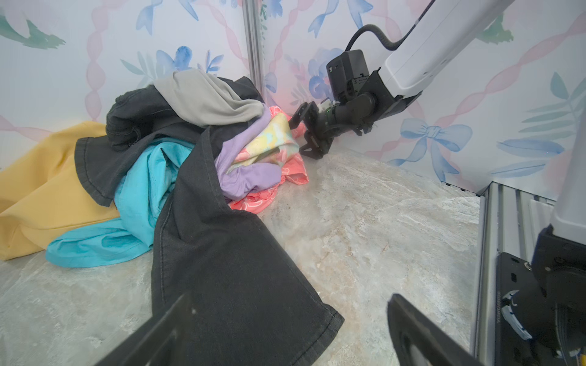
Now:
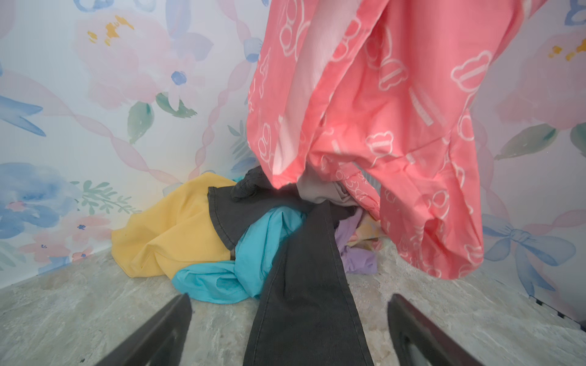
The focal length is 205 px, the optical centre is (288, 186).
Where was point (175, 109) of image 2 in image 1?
[24, 35]
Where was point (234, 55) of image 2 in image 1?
out of view
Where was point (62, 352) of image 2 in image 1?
out of view
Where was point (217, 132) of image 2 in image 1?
[108, 70]
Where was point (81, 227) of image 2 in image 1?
out of view
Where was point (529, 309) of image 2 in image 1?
[440, 190]
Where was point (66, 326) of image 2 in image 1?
out of view
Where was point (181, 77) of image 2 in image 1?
out of view
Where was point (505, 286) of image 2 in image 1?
[423, 178]
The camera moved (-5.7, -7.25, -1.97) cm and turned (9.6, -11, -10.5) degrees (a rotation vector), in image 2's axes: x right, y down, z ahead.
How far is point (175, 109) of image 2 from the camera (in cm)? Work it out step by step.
Same point in image 1: (24, 35)
Lens distortion: small, but non-square pixels can throw off triangulation
Depth ≈ 48.1 cm
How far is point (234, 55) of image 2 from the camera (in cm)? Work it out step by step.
Same point in image 1: out of view, so can't triangulate
Depth ≈ 51.3 cm
